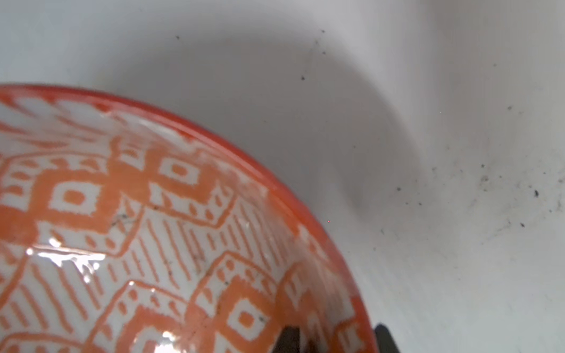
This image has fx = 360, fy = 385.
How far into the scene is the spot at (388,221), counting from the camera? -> ~12.1 cm.
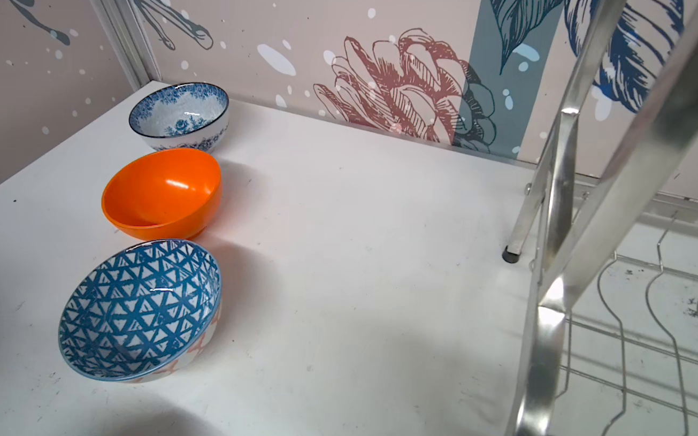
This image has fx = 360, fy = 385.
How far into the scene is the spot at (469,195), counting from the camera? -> ~41.8 cm.
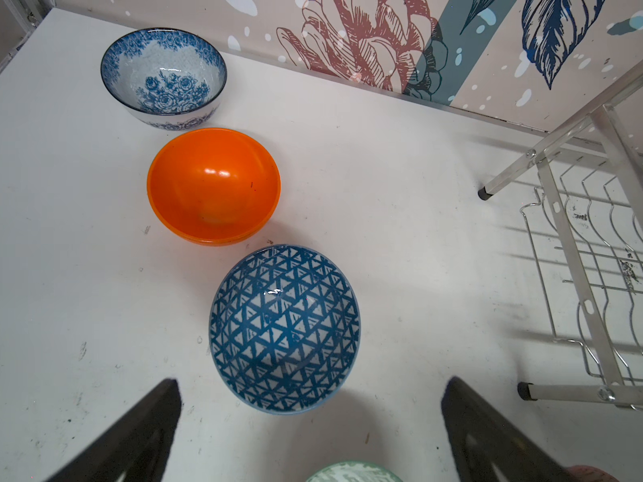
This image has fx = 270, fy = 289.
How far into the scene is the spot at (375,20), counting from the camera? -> ~37.7 cm.
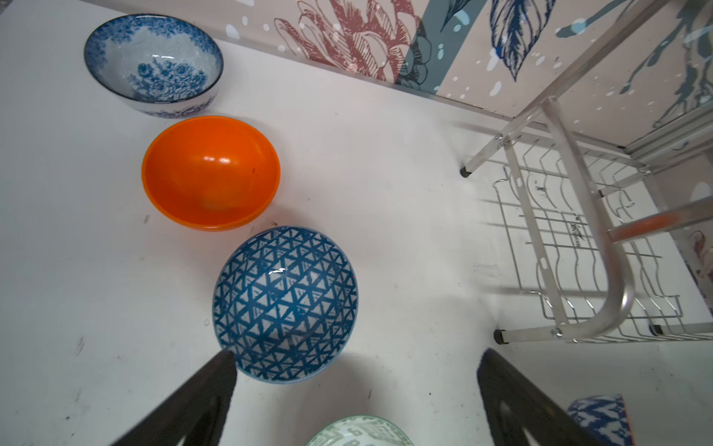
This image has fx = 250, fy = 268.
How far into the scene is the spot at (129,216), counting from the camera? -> ~24.4 cm.
